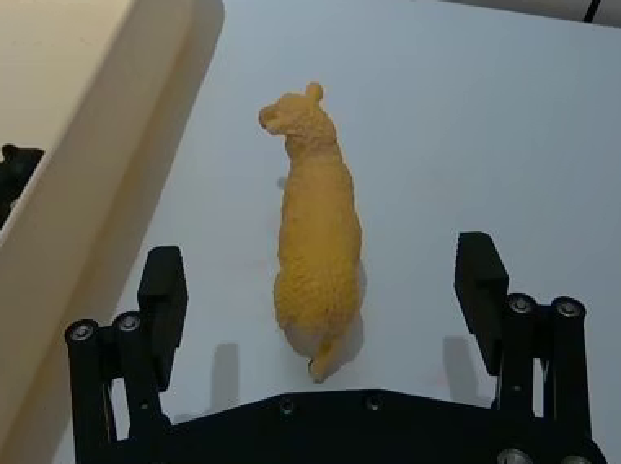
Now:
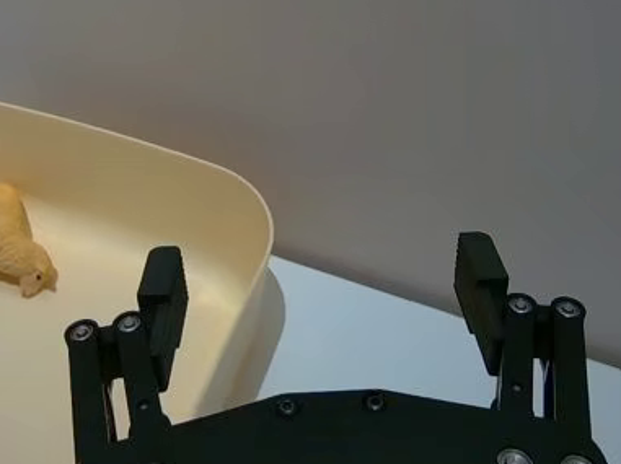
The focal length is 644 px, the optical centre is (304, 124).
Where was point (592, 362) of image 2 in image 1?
[544, 15]
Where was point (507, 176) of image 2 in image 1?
out of view
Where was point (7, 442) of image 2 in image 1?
out of view
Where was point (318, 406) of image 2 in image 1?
on the gripper
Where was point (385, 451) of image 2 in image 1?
on the gripper
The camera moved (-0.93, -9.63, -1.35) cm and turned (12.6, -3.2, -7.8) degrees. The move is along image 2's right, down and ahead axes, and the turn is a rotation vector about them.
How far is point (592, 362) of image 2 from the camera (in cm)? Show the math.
Same point in image 1: (544, 15)
Lens distortion: small
Corrected for the turn = (544, 15) rotated by (-12.6, 3.2, 7.8) degrees = (587, 193)
Shift in y = 193 - 362 = -169 px
Pixels from centre = 193 - 124 = 69 px
Depth = (focal length · move down - pixels from centre · move ahead) / shift = (644 · (-9.63) - 69 · (-1.35)) / (-169) = (-6201.72 - (-93.15)) / (-169) = -6108.57 / (-169) = 36.1 cm
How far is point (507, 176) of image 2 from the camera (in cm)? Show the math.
Same point in image 1: out of view, so can't triangulate
Depth ≈ 31.6 cm
